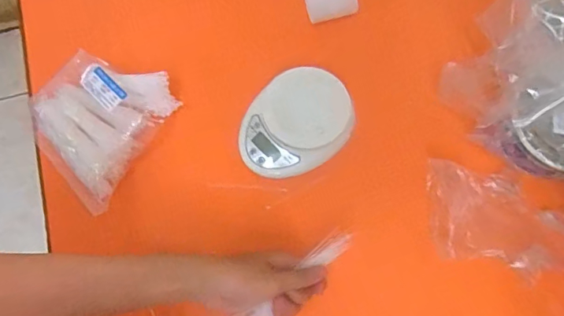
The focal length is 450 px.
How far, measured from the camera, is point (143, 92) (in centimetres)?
55.9

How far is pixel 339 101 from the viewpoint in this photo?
21.33 inches

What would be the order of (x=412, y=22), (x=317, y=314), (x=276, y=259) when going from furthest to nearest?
(x=412, y=22) → (x=317, y=314) → (x=276, y=259)

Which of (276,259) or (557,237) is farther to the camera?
(557,237)

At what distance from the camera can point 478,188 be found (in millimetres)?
513

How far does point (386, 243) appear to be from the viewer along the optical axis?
0.535 meters

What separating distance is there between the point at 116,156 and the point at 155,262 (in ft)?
0.552

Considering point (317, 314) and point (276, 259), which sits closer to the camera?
point (276, 259)

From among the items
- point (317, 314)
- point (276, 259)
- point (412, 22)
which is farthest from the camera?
point (412, 22)

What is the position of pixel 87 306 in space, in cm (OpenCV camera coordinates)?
(-16.1, 12.3, 37.1)

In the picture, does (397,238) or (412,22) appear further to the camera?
(412,22)

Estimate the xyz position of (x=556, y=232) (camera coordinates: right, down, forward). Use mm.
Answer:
(319, 86, 523)

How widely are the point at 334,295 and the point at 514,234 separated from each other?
0.213 meters

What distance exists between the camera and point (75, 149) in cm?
53.0

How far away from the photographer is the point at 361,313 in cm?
51.9

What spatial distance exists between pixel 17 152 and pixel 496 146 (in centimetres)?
145.4

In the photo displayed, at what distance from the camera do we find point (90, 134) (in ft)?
1.738

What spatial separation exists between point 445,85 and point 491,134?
75 mm

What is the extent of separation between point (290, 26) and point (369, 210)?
27.0 cm

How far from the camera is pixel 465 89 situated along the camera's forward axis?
49.9 centimetres

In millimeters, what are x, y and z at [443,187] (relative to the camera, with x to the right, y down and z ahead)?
(188, 34, 525)

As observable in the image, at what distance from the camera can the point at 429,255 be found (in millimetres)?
526

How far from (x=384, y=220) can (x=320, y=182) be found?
8.9cm
